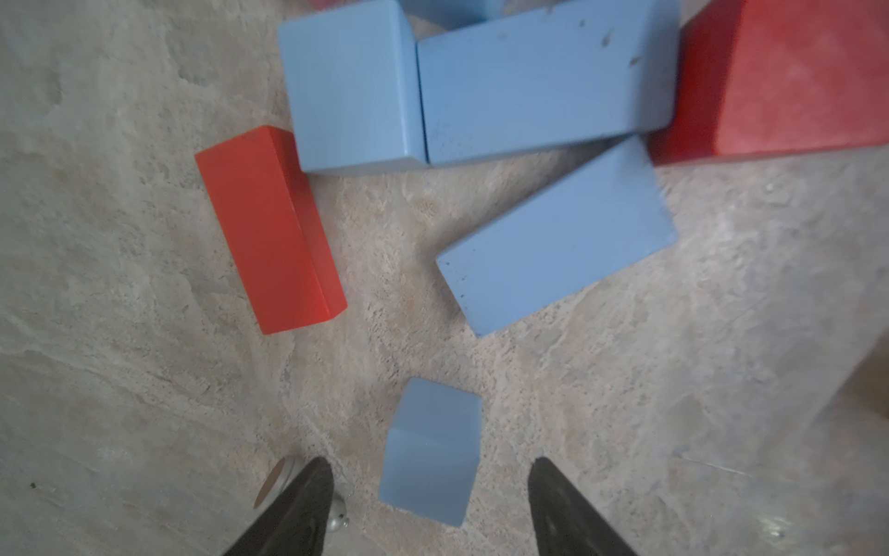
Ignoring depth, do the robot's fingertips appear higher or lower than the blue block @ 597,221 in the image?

lower

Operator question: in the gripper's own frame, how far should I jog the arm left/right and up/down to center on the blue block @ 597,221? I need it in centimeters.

right by 4.4 / up by 6.6

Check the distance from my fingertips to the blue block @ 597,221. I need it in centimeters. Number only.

8.2

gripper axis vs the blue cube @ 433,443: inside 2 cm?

yes

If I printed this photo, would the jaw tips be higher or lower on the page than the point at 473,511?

higher

